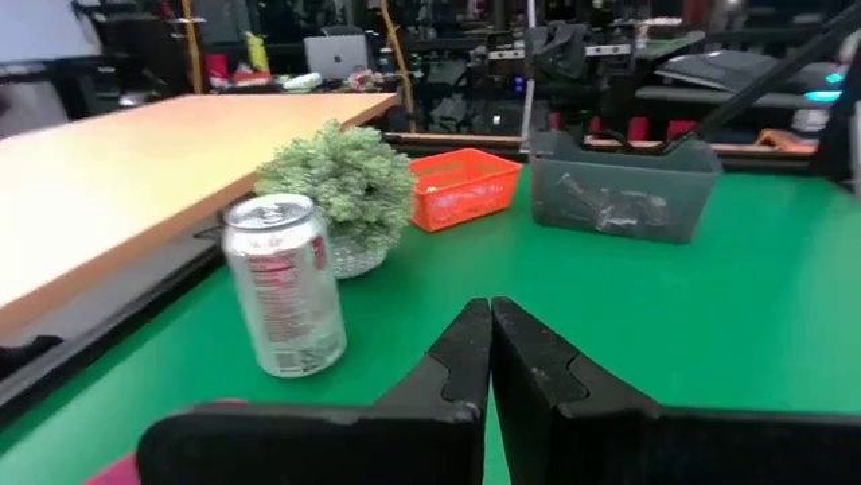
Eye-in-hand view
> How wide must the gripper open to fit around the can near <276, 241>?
approx. 6.4 cm
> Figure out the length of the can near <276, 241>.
approx. 12.7 cm
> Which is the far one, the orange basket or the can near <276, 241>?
the orange basket
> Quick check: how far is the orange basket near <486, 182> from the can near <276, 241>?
approx. 31.5 cm
